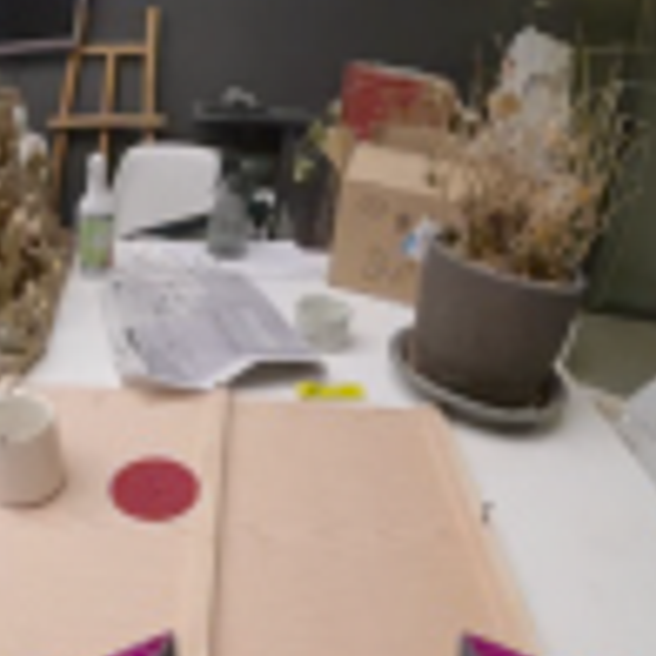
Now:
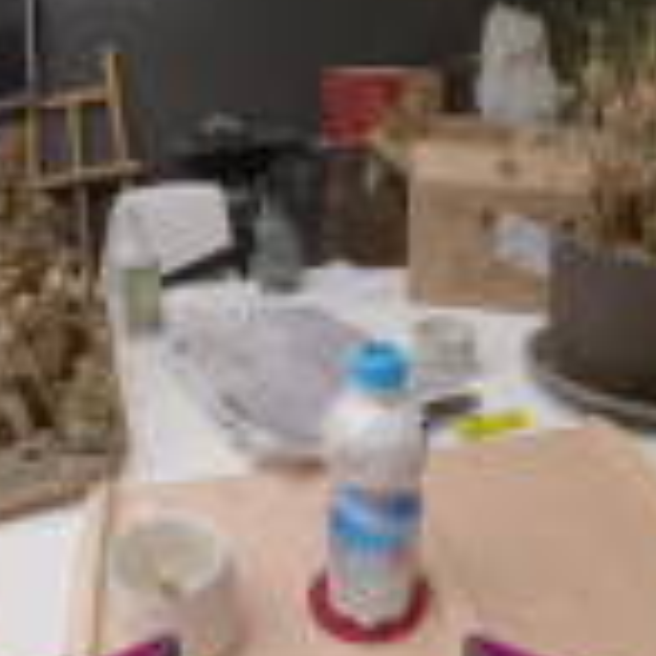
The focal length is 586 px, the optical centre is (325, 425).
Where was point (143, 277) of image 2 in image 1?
[101, 224]
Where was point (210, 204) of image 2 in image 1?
[205, 169]
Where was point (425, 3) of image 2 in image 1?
[464, 14]
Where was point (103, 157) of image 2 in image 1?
[131, 107]
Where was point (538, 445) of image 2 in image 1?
[360, 415]
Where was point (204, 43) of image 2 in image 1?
[243, 18]
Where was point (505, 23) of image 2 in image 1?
[532, 46]
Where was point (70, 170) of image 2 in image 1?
[98, 114]
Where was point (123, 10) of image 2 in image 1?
out of view
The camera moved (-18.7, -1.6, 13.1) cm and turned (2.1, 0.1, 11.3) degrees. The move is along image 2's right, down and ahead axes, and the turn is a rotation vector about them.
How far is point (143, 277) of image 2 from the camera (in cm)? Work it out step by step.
In image 1: (101, 224)
Lens distortion: too large to triangulate
Depth by eye ≈ 80.1 cm
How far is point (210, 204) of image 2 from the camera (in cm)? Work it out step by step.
In image 1: (205, 169)
Lens distortion: too large to triangulate
Depth by eye ≈ 158.0 cm
